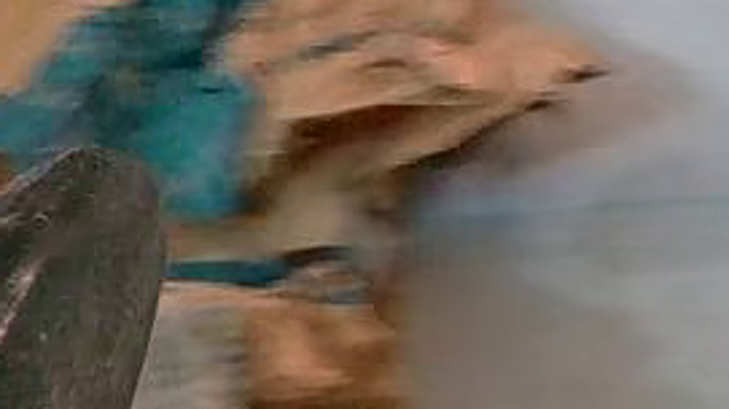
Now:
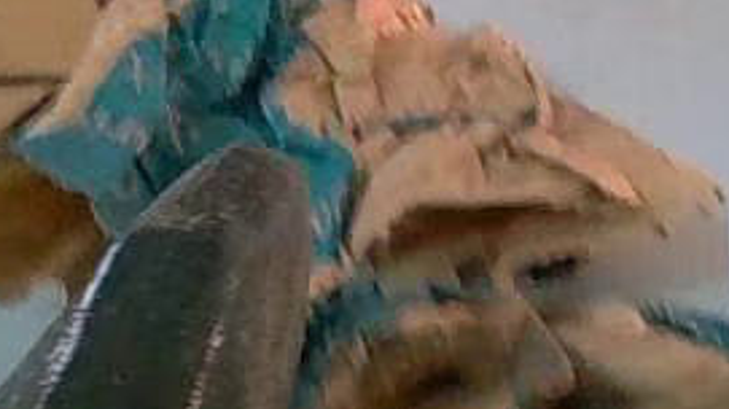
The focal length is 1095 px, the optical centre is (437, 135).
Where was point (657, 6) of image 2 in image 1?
out of view
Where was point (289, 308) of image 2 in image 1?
on the gripper
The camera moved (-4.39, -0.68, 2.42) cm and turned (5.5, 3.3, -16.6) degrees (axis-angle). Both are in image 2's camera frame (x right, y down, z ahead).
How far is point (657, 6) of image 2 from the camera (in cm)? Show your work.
In image 1: out of view, so can't triangulate
Depth ≈ 32.5 cm
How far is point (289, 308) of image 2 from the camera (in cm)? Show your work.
In image 1: it moves with the camera, so can't triangulate
Depth ≈ 9.2 cm
